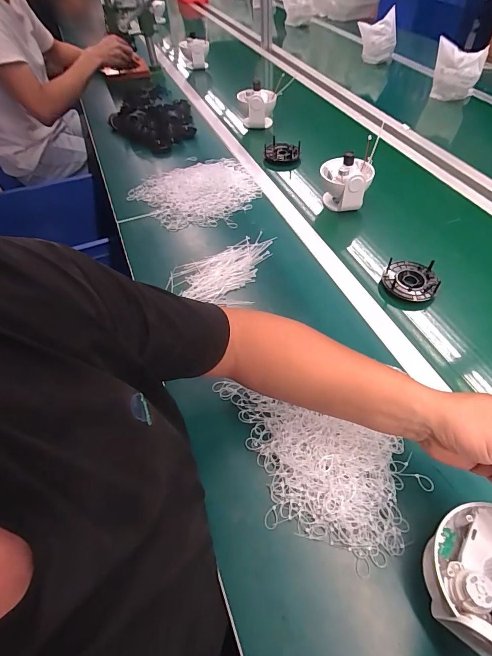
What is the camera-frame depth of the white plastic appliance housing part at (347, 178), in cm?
79.2
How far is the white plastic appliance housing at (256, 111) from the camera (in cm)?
108.8
